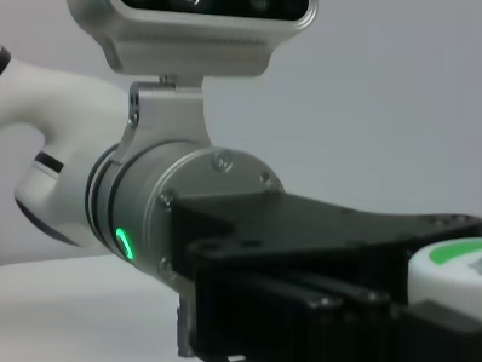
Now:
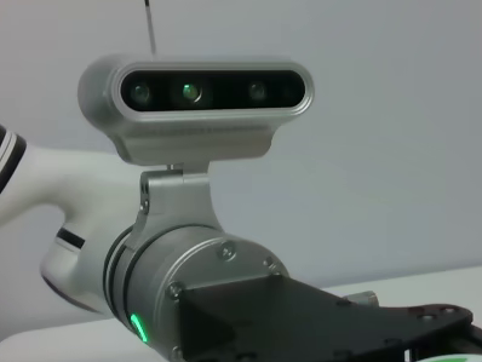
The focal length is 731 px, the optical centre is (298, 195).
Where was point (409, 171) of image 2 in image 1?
[409, 121]
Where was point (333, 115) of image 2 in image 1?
[334, 59]
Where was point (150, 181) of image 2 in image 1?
[141, 92]
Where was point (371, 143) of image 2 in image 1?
[371, 90]
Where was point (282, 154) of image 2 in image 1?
[279, 96]
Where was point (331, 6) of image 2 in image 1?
out of view
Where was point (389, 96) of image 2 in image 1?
[392, 41]
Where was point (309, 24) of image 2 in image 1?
out of view
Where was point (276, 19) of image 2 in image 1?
out of view
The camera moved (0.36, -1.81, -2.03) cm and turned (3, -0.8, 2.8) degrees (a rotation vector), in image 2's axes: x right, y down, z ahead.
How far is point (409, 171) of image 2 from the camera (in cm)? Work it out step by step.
Match in image 1: (409, 121)
Lens distortion: small
Without the rotation = (409, 121) rotated by (-3, 0.8, -2.8) degrees = (416, 154)
Parallax in y = 154 - 171 = -17 px
Pixels from centre = 154 - 195 = -41 px
Depth = (focal length * move down - pixels from centre * move ahead) / parallax = (731 * (-1.81) - (-41) * (-2.03)) / (-17) = (-1323.11 - 83.23) / (-17) = -1406.34 / (-17) = 82.7 cm
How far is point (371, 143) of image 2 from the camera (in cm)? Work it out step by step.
Match in image 1: (371, 90)
Lens distortion: small
Without the rotation = (371, 90) rotated by (-3, 0.8, -2.8) degrees = (377, 125)
Parallax in y = 125 - 143 = -18 px
Pixels from centre = 125 - 195 = -70 px
Depth = (focal length * move down - pixels from centre * move ahead) / parallax = (731 * (-1.81) - (-70) * (-2.03)) / (-18) = (-1323.11 - 142.1) / (-18) = -1465.21 / (-18) = 81.4 cm
